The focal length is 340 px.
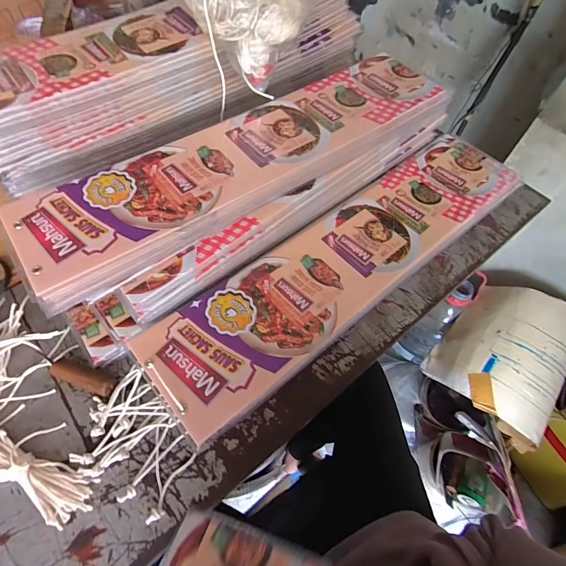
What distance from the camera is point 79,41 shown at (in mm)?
424

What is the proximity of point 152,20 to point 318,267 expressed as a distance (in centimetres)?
39.1

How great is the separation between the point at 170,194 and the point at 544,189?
80.5cm

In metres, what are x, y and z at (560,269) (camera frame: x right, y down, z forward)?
(0.665, -0.033, 0.821)

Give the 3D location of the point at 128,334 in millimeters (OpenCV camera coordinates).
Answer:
(-165, 55, 368)

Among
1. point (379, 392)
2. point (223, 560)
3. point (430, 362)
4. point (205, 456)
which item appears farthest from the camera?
point (430, 362)

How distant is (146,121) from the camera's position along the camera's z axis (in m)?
0.46

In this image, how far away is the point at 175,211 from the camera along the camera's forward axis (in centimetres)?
35.6

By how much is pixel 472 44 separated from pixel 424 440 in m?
1.14

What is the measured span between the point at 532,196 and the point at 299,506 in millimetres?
625

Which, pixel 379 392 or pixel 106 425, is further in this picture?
pixel 379 392

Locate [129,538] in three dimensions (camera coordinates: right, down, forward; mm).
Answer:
(-134, 223, 300)

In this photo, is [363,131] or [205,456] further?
[363,131]

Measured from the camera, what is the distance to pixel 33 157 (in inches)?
15.83

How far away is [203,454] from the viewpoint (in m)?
0.34

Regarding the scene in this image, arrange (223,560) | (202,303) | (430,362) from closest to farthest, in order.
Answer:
1. (223,560)
2. (202,303)
3. (430,362)

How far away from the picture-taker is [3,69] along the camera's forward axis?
1.277 feet

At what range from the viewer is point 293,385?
0.37 meters

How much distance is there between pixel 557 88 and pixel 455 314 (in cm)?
53.9

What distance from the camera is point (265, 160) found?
0.40m

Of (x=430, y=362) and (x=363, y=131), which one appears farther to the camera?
(x=430, y=362)

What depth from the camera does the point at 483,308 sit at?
2.893ft

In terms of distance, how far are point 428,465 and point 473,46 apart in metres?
1.16
